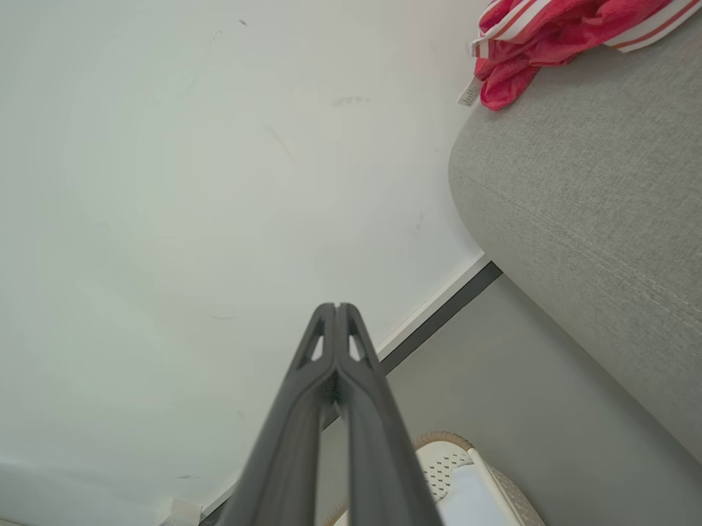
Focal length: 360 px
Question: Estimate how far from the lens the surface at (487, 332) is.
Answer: 66.0 cm.

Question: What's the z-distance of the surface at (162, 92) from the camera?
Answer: About 48.7 cm.

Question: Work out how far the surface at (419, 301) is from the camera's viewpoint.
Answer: 71.5 cm.

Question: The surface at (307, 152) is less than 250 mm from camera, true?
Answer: No

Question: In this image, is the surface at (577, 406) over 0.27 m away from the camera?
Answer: Yes

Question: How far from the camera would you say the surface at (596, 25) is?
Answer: Approximately 23.7 cm.

